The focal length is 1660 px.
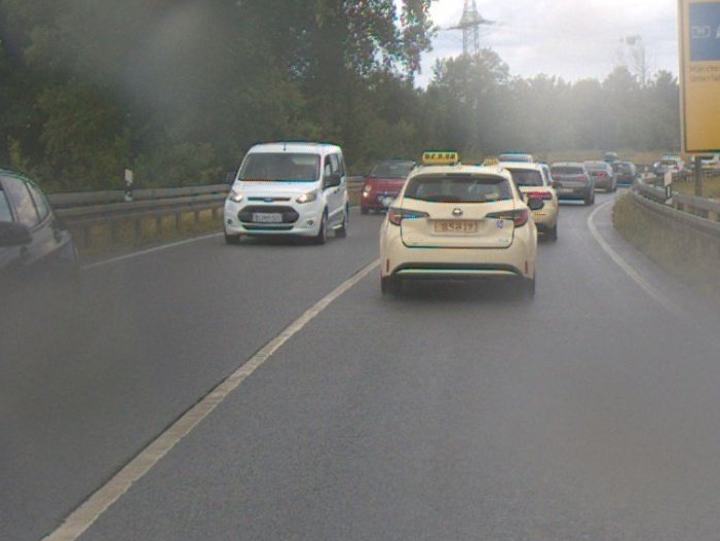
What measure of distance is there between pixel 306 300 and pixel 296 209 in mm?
12285

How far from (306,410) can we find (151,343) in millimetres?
4068

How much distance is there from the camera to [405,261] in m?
17.8

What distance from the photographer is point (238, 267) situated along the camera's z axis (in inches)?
902

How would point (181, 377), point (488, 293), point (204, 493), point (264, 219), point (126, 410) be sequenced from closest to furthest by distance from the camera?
point (204, 493)
point (126, 410)
point (181, 377)
point (488, 293)
point (264, 219)

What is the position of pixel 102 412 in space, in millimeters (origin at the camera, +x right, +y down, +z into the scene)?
(-1526, 799, 10093)

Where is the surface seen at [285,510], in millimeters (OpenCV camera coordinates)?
(-321, 988, 7339)

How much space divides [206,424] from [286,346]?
13.4 ft

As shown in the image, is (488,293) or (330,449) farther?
(488,293)

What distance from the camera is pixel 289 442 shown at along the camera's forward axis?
9112 mm

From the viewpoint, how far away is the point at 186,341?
13907 mm

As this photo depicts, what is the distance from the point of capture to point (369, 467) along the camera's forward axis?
8.52 metres

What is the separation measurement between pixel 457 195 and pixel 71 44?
54510 mm

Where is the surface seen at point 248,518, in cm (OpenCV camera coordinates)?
(-48, 101, 730)

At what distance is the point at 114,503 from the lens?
7491 mm

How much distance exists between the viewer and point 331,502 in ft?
24.9

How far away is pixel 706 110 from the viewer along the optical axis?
38.0 meters

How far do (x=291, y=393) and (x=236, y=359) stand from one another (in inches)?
73.1

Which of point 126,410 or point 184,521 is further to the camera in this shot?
point 126,410

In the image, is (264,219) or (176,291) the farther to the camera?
(264,219)

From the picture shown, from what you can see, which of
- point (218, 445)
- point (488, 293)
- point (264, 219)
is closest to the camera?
point (218, 445)

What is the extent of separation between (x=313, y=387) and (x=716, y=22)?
93.3ft

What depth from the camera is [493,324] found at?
1543 cm
